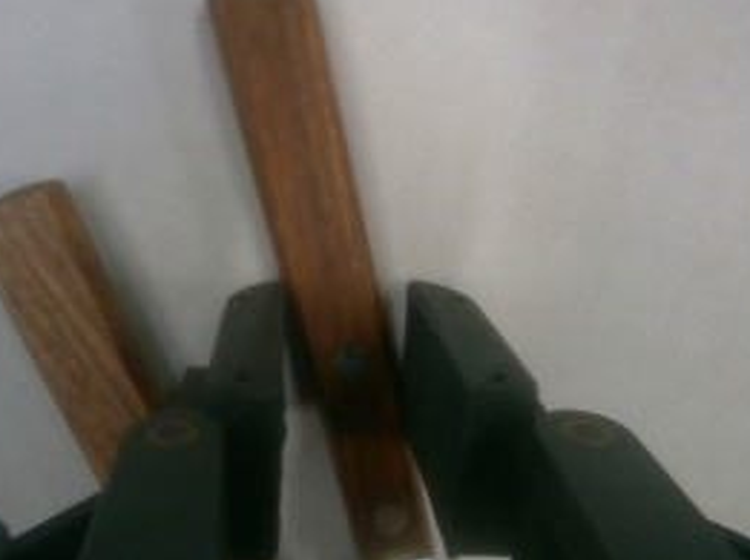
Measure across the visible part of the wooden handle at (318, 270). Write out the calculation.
Physical size ≈ 1.2 cm
Edge pixels: (285, 278), (369, 258)
Size in pixels = √((369 − 285)² + (278 − 258)²) = 86 px
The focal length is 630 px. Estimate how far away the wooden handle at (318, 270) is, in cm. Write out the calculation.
Depth = focal length × physical size ÷ size in pixels = 630 × 1.2 ÷ 86 = 8.8 cm
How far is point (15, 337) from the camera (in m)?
0.109
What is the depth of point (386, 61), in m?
0.103
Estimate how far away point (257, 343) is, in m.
0.078
